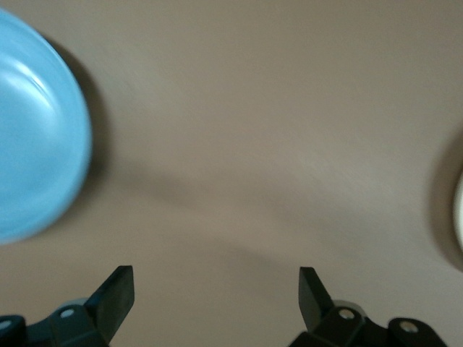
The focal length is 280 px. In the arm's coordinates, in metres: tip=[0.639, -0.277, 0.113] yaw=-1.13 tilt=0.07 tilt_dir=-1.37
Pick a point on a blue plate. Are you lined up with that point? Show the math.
Blue plate: at (45, 131)
Spot straight below the gripper: (215, 226)
Gap right in the image ≈ -0.151 m
Gap up in the image ≈ 0.097 m
Image right, in the arm's axes = (cos(yaw), sin(yaw)) = (cos(-1.13), sin(-1.13)) = (0.427, -0.904)
Image up, in the arm's axes = (-sin(yaw), cos(yaw)) = (0.904, 0.427)
Move = gap right × image right + gap up × image up = -0.151 × (0.427, -0.904) + 0.097 × (0.904, 0.427) = (0.023, 0.178) m
Target = tip + move = (0.639, -0.277) + (0.023, 0.178) = (0.662, -0.099) m
Distance to move = √(0.023² + 0.178²) = 0.179 m
Lined up (within 0.02 m)? 0.179 ≥ 0.02, so no
